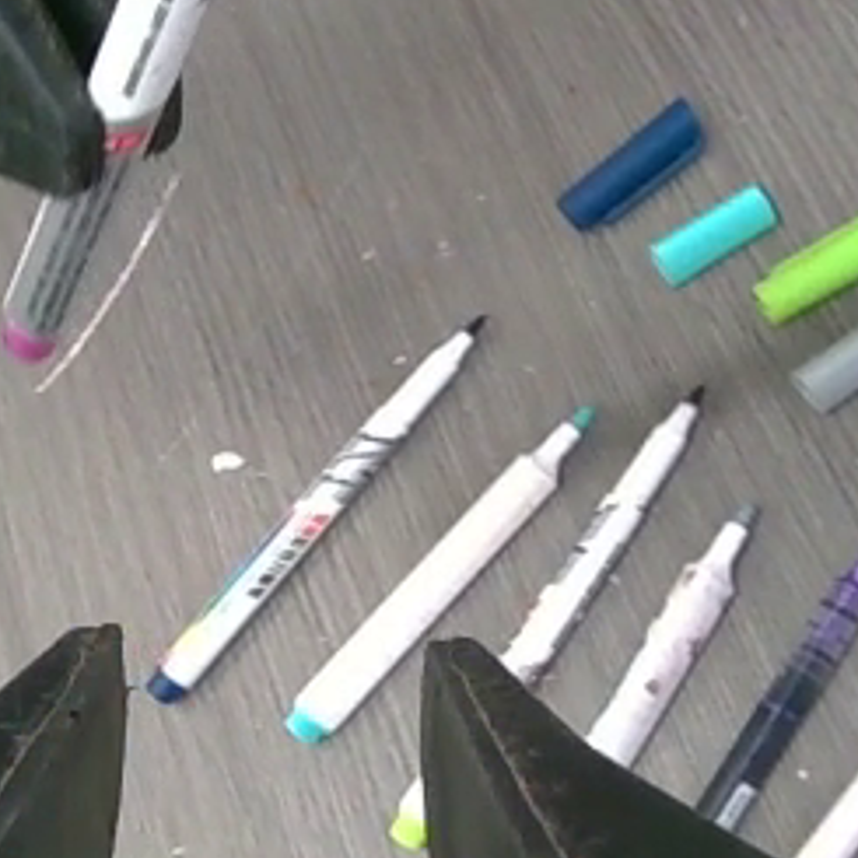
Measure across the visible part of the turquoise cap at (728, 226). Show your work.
Physical size ≈ 3.1 cm
Opposite edges: (661, 268), (771, 200)
Apparent size = √((771 − 661)² + (268 − 200)²) = 129 px
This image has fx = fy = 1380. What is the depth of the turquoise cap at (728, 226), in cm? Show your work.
Depth = focal length × physical size / apparent size = 1380 × 3.1 / 129 = 33.2 cm
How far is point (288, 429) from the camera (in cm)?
38.8
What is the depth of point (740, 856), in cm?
8.5
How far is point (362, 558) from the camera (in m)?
0.369
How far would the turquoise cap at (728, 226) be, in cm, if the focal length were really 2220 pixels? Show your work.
Depth = focal length × physical size / apparent size = 2220 × 3.1 / 129 = 53.3 cm
